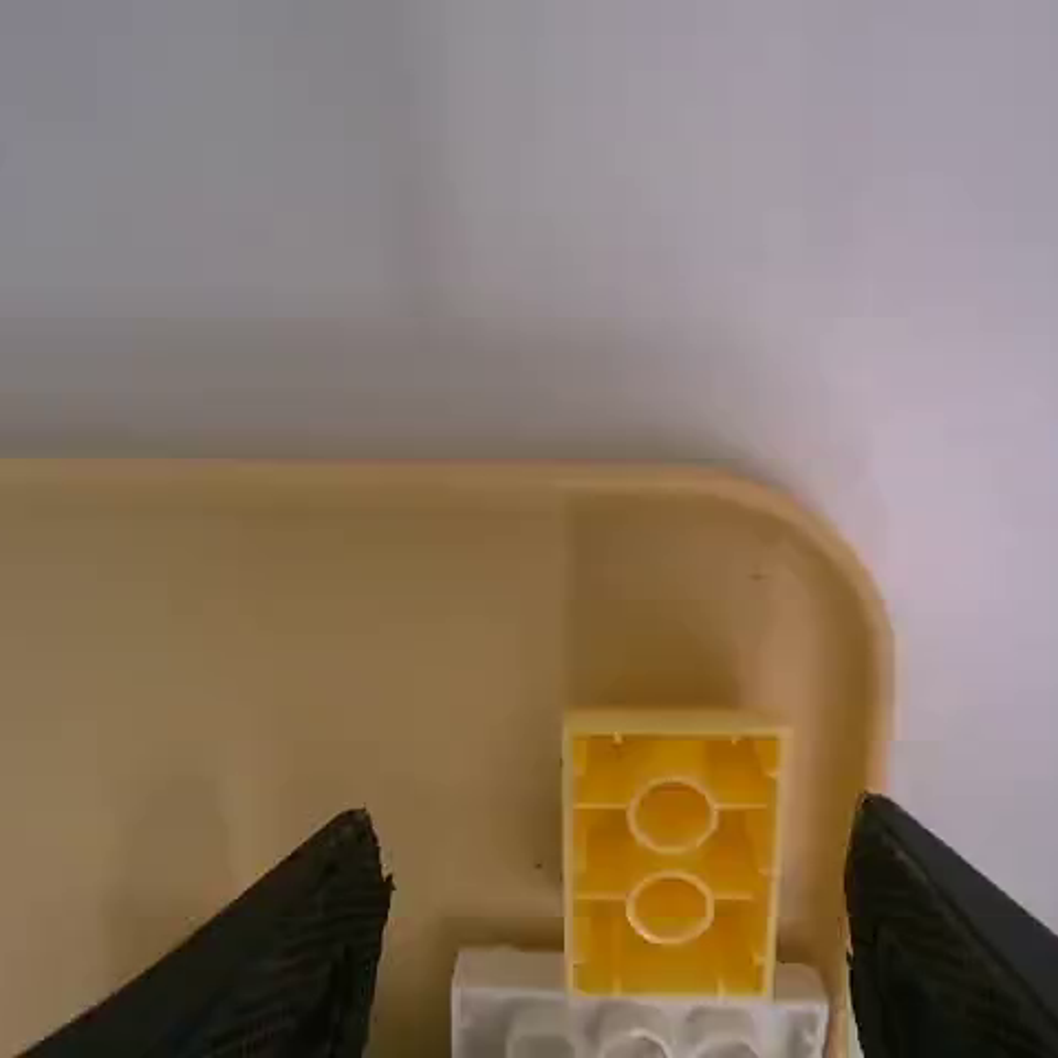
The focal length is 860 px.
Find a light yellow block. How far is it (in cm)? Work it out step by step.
Position in the image: (671, 792)
Endpoints: (565, 853), (779, 853)
Size in the image = 779 - 565 = 214 px
Physical size ≈ 3.3 cm
Depth = focal length · physical size / size in the image = 860 · 3.3 / 214 = 13.3 cm
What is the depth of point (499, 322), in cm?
13.8
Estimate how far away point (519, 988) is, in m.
0.155
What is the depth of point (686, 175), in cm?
13.2
